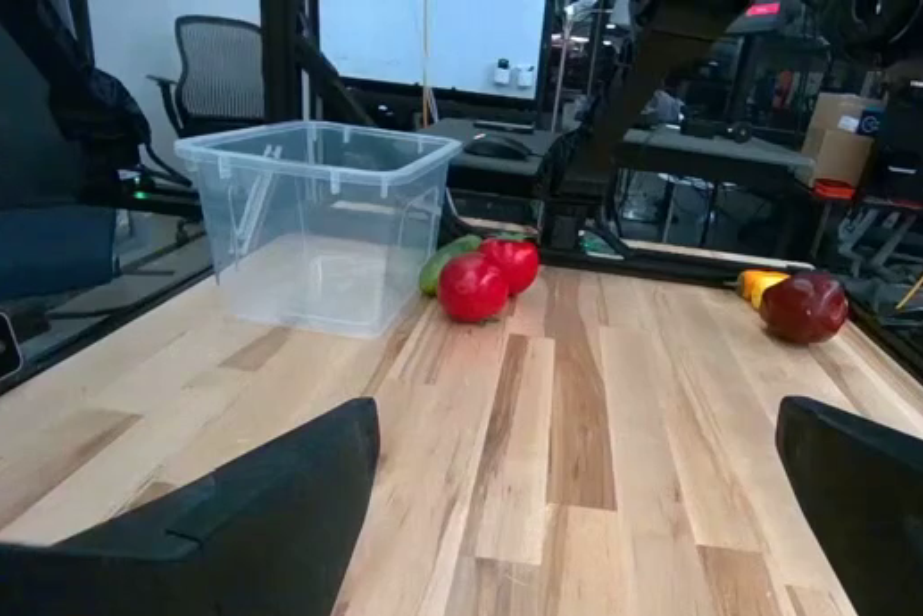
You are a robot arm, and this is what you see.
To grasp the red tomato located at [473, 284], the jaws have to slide left.
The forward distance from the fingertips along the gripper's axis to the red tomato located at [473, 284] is 17 in.
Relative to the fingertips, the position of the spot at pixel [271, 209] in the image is higher.
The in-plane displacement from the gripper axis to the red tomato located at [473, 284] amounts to 3 in left and 4 in down.
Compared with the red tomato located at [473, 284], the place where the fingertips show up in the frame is lower.
